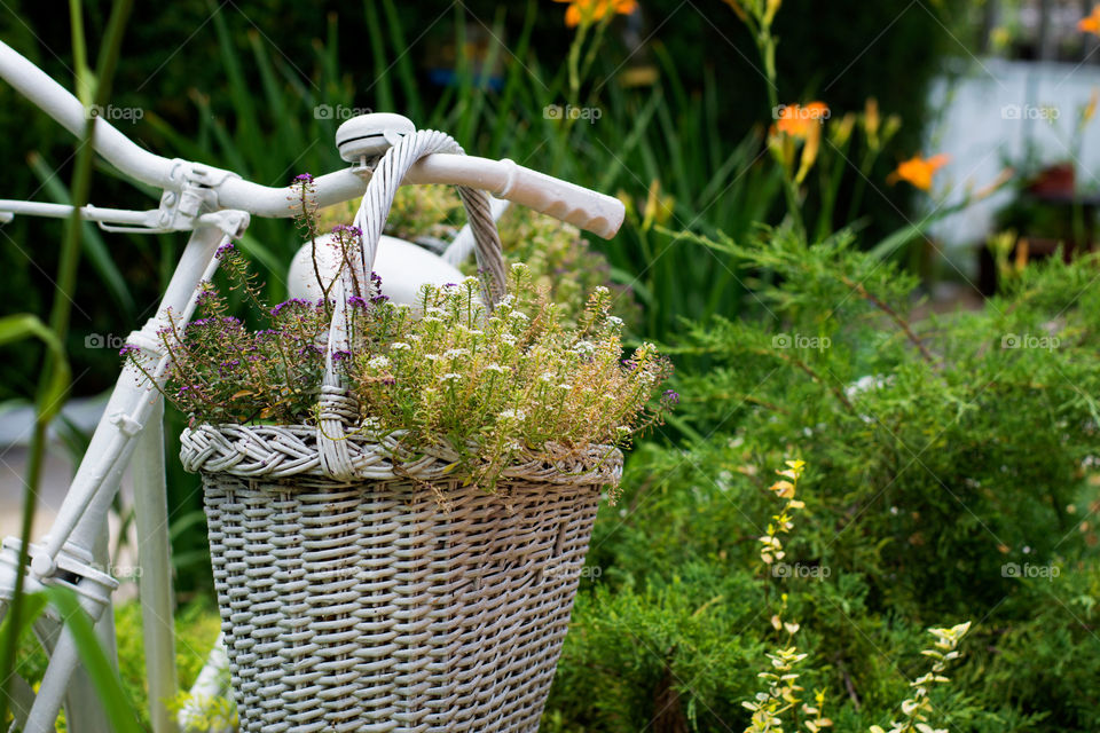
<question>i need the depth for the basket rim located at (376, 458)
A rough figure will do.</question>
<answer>About 109 cm from the camera.</answer>
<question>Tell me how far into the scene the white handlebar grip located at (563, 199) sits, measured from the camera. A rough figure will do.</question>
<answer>About 127 cm.</answer>
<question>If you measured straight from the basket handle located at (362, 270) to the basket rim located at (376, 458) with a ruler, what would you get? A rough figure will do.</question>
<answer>I get 14 cm.</answer>
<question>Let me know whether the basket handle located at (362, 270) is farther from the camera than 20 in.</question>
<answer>Yes</answer>
